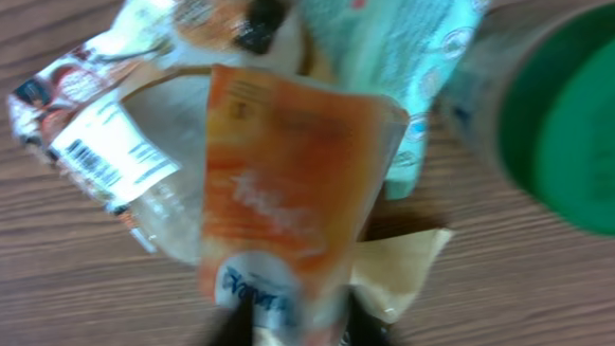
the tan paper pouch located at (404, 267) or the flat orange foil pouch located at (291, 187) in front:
The flat orange foil pouch.
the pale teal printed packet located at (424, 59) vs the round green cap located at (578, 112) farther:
The pale teal printed packet.
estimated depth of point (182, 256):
17.5 cm.
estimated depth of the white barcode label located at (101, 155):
14.9 cm.
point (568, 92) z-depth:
8.8 cm.
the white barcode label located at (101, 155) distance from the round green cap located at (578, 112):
17.2 cm.
